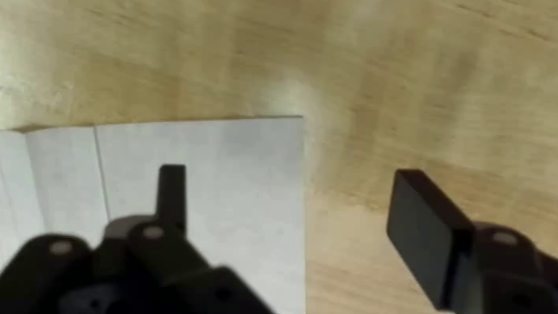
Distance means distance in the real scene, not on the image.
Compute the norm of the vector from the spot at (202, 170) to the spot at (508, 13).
Roughly 10.9 cm
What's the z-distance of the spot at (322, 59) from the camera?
Roughly 19.1 cm
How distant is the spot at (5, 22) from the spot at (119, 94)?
Roughly 4.3 cm
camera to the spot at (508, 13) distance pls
Roughly 18.9 cm
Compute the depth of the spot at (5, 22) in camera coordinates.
Roughly 17.8 cm
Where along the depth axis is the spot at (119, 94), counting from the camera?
Roughly 19.1 cm
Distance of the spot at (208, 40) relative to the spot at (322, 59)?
Roughly 3.7 cm
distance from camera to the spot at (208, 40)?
Roughly 18.5 cm
